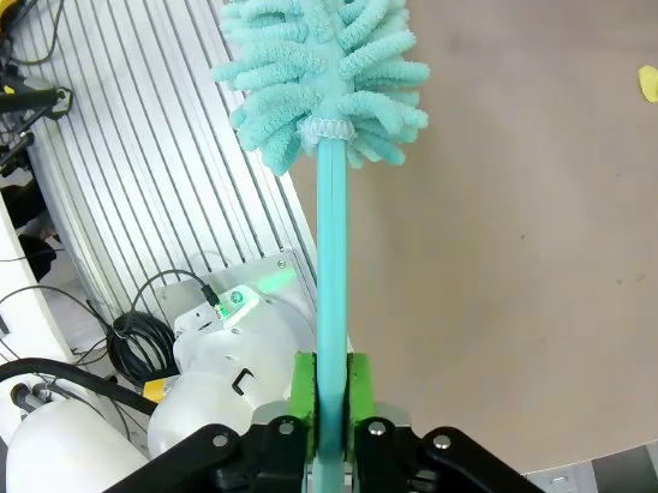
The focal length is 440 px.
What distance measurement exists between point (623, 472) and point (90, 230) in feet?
5.33

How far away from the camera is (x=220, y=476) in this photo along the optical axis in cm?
8.8

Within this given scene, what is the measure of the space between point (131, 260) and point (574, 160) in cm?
59.2

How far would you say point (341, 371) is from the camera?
0.421 ft

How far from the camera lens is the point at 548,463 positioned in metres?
0.39

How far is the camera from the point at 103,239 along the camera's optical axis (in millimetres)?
615

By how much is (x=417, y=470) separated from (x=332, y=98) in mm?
105

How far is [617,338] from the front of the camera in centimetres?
32.6

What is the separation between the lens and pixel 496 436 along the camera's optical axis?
403mm

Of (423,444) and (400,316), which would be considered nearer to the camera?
(423,444)

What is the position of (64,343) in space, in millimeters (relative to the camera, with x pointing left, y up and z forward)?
(426, -157, 609)

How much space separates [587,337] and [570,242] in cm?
9.1

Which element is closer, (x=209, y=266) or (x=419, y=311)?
(x=419, y=311)

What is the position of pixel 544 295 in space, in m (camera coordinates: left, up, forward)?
(-0.182, -0.041, 0.339)

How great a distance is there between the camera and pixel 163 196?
1.884ft

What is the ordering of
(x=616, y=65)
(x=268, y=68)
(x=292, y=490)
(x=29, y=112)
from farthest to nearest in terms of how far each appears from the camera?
(x=29, y=112)
(x=616, y=65)
(x=268, y=68)
(x=292, y=490)

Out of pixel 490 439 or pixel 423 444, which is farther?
pixel 490 439

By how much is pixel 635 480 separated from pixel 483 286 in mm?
1389

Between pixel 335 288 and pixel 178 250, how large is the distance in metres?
0.53

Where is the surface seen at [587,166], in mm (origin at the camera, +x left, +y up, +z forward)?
(-198, 61, 292)

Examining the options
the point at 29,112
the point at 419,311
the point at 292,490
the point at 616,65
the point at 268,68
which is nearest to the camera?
the point at 292,490

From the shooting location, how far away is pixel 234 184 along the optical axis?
552mm

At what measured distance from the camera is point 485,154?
1.043ft
